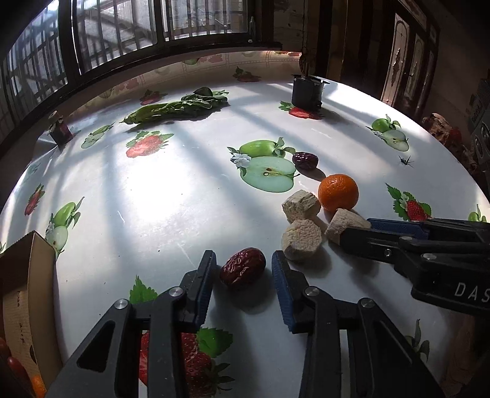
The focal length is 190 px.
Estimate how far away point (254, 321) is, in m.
0.10
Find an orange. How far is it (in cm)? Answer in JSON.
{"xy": [337, 189], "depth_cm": 13.1}
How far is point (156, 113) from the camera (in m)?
0.28
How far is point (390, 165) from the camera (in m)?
0.20
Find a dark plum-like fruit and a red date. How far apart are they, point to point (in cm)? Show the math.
Dark plum-like fruit: pixel (305, 160), depth ≈ 17.8 cm
Red date: pixel (245, 265), depth ≈ 10.8 cm
Difference in the image plane ≈ 10.1 cm
Depth difference = 17.8 − 10.8 = 7.0 cm
Straight-line distance = √(difference in the image plane² + depth difference²) = √(10.1² + 7.0²) = 12.3 cm
